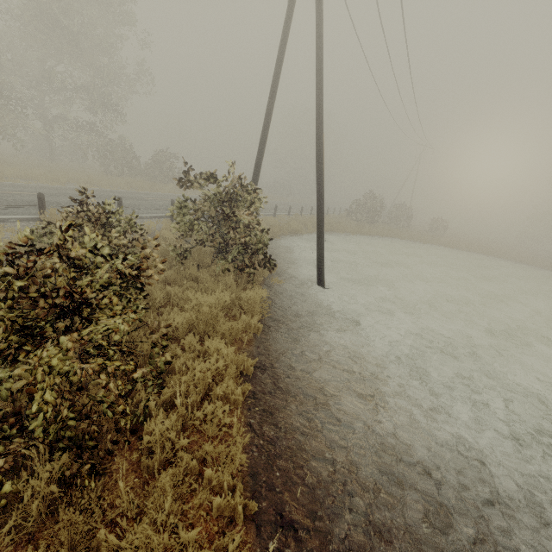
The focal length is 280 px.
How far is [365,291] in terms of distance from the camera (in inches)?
411

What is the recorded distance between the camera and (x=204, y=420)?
365cm

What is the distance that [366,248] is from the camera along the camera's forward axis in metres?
19.1

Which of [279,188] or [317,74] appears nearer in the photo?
[317,74]

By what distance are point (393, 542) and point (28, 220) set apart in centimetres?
1223

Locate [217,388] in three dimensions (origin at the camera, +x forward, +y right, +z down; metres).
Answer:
(3.81, -0.80, 1.55)

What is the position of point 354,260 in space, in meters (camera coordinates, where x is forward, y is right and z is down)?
(14.86, 4.25, -0.81)

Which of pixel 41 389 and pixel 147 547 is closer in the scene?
pixel 41 389

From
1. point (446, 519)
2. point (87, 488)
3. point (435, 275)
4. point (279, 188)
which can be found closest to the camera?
point (87, 488)

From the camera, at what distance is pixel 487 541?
3.03 metres

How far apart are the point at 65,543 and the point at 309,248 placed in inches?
552

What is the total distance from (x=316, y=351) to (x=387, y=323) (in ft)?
10.8

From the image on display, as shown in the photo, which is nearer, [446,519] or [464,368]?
[446,519]

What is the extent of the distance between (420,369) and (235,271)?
504 cm

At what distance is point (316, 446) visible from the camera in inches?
144

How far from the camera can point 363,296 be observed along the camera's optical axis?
9.83m

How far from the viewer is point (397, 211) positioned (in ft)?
111

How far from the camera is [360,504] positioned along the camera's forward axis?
3.09 metres

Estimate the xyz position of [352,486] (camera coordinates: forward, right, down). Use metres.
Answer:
(3.26, 0.90, 2.49)

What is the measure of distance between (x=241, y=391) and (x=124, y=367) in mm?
1526

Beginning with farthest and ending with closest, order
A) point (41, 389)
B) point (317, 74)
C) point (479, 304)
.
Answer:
point (479, 304) → point (317, 74) → point (41, 389)

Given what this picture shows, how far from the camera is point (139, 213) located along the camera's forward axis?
1305 centimetres
